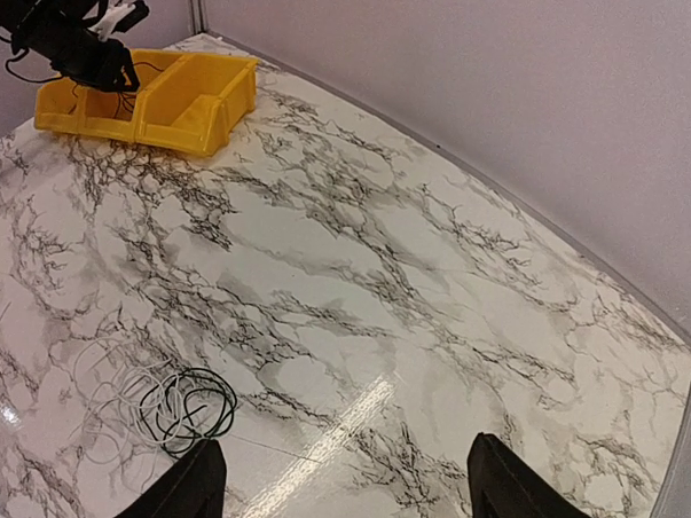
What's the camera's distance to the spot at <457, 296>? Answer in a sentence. The image puts the spot at <457, 296> at a depth of 16.3 in.
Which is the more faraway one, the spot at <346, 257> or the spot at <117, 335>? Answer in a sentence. Between the spot at <346, 257> and the spot at <117, 335>, the object deeper in the scene is the spot at <346, 257>.
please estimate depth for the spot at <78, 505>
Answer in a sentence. The image puts the spot at <78, 505> at a depth of 9.7 in.
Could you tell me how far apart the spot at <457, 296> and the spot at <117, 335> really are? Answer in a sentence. The vector from the spot at <457, 296> to the spot at <117, 335> has a length of 14.2 in.
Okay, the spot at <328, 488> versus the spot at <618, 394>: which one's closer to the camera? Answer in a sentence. Between the spot at <328, 488> and the spot at <618, 394>, the one closer to the camera is the spot at <328, 488>.
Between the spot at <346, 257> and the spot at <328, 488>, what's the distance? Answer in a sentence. In the real scene, the spot at <346, 257> and the spot at <328, 488> are separated by 9.4 in, point to point.
